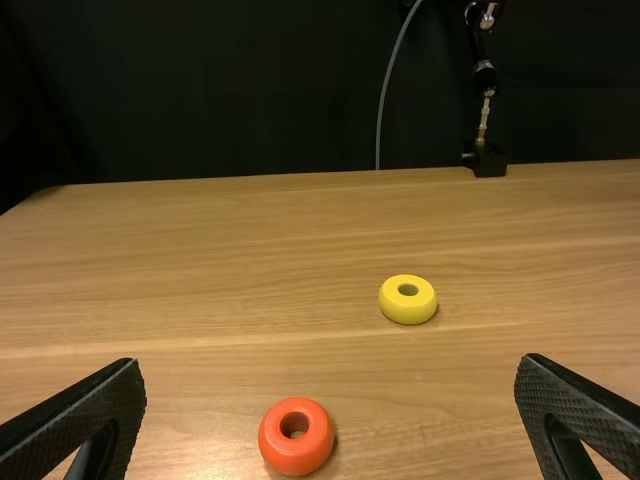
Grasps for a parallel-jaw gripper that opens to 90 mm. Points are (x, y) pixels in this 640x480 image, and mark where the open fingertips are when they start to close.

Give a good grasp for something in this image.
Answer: [[365, 300], [449, 311]]

